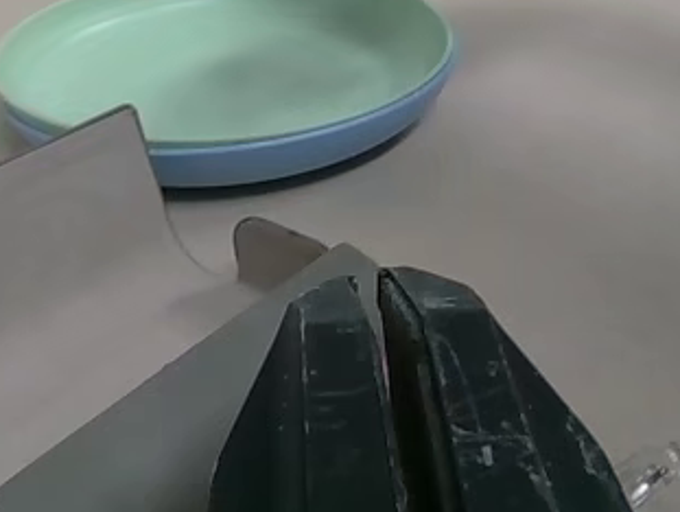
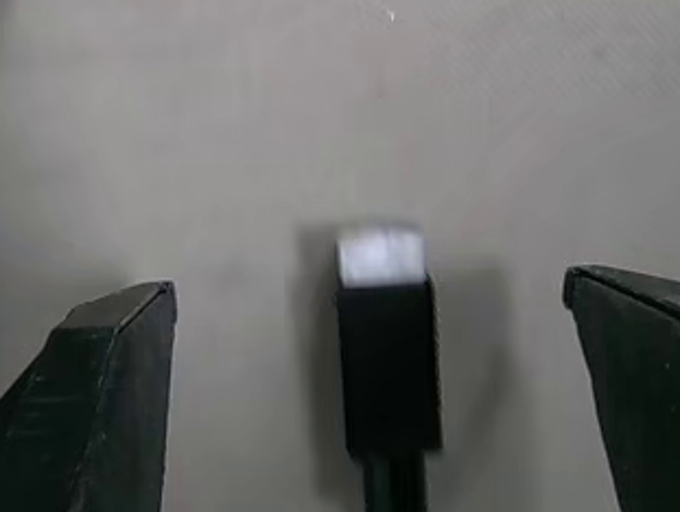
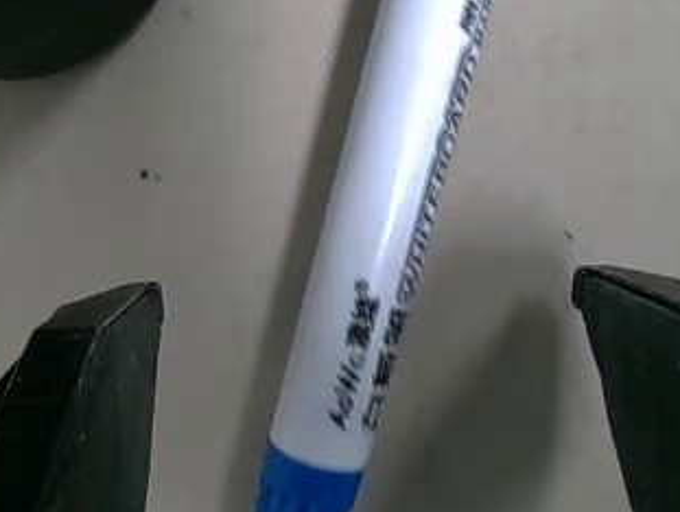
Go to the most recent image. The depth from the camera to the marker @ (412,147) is 10.4 cm.
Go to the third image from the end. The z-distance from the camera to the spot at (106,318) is 23.8 cm.
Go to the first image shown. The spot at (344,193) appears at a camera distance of 29.3 cm.
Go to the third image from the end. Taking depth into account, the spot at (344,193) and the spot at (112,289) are 8.7 cm apart.
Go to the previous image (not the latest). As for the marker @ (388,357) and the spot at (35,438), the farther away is the marker @ (388,357).
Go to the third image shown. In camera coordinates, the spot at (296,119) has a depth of 11.9 cm.
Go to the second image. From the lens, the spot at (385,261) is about 11.3 cm away.
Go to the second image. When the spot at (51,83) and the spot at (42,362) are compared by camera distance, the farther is the spot at (51,83).
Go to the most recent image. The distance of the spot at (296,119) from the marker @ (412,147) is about 2.2 cm.
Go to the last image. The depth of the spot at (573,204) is 11.2 cm.
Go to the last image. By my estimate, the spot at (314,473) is 10.9 cm from the camera.
